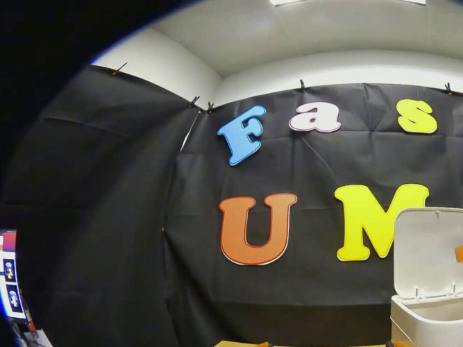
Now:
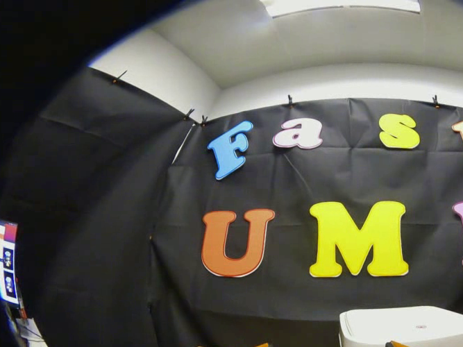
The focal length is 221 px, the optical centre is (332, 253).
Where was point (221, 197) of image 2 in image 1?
[237, 183]
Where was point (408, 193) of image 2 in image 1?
[430, 176]
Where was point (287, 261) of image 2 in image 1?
[313, 246]
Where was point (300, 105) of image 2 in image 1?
[313, 89]
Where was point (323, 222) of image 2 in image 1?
[349, 205]
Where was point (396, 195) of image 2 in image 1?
[419, 178]
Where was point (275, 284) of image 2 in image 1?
[302, 270]
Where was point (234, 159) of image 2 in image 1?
[248, 144]
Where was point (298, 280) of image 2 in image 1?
[326, 265]
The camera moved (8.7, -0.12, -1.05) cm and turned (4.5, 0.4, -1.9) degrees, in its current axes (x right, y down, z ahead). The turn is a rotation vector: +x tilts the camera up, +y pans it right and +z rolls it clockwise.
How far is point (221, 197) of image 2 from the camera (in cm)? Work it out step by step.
Same point in image 1: (237, 183)
Lens distortion: too large to triangulate
Depth ~ 76.5 cm
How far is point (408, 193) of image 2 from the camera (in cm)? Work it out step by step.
Same point in image 1: (430, 176)
Lens distortion: too large to triangulate
Depth ~ 75.8 cm
